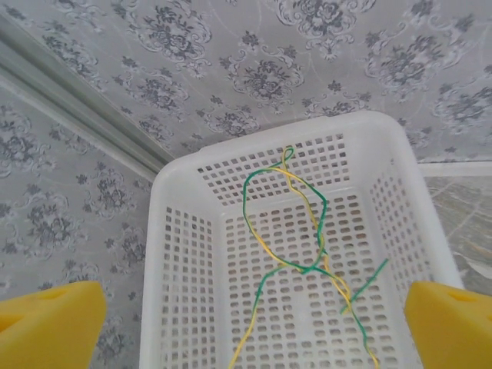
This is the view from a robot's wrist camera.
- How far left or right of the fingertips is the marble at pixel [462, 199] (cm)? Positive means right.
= 22.9
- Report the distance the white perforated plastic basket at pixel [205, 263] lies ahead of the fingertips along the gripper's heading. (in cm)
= 22.1
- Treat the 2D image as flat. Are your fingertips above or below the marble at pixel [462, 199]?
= below
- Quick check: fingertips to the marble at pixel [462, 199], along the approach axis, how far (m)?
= 0.222
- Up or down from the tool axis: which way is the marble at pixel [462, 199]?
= down
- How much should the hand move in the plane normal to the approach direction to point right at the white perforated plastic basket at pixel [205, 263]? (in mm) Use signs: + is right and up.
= (-58, -173)
